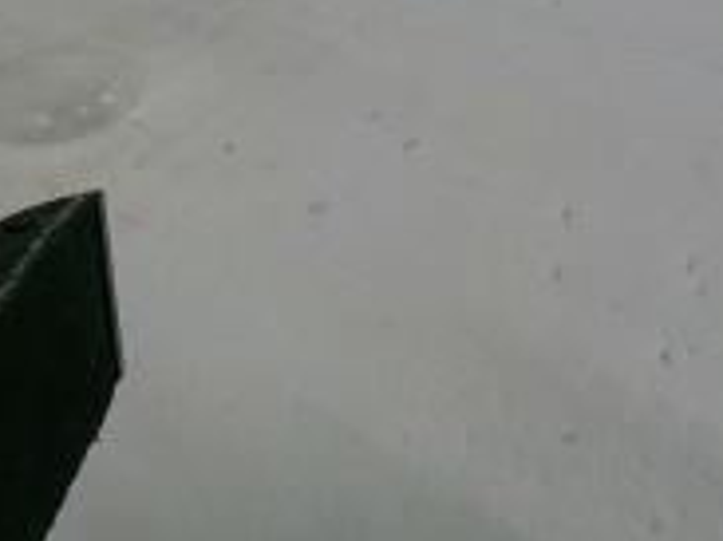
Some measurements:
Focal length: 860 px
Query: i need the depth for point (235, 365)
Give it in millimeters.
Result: Roughly 164 millimeters.
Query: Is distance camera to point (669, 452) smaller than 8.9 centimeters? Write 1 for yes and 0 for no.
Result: 0
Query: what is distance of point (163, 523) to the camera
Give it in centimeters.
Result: Roughly 14.2 centimeters.
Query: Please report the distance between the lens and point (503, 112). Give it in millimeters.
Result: Roughly 222 millimeters.
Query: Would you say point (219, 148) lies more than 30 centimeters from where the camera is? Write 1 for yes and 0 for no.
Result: 0
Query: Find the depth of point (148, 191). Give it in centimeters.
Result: Roughly 19.8 centimeters.
